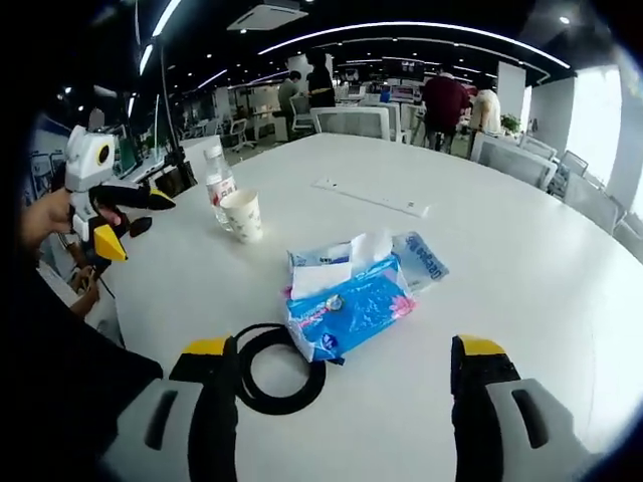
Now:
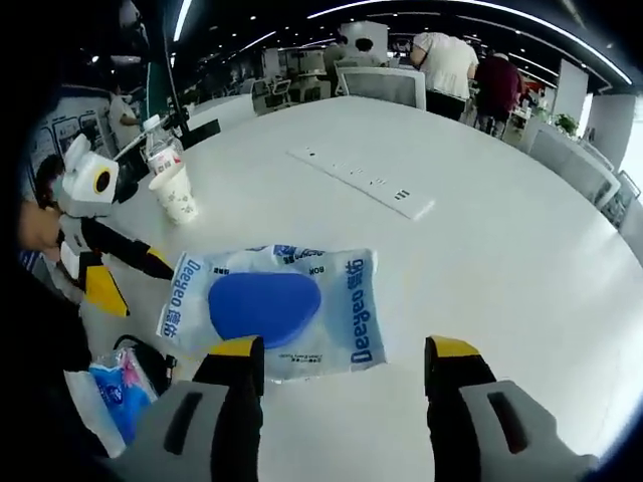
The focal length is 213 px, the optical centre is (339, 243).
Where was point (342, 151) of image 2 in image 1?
[353, 180]
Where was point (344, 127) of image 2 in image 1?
[340, 161]
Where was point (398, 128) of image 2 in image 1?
[380, 158]
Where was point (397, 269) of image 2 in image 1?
[426, 241]
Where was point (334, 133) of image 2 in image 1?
[336, 167]
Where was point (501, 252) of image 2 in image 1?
[475, 225]
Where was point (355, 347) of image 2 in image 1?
[431, 272]
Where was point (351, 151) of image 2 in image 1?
[359, 180]
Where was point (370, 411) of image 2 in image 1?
[450, 305]
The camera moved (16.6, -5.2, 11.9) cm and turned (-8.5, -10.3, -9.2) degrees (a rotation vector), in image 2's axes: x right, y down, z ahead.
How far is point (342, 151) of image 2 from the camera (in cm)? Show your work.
Match in image 1: (353, 180)
Lens distortion: too large to triangulate
Estimated depth ≈ 40.4 cm
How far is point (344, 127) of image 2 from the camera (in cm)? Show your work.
Match in image 1: (340, 161)
Lens distortion: too large to triangulate
Estimated depth ≈ 51.6 cm
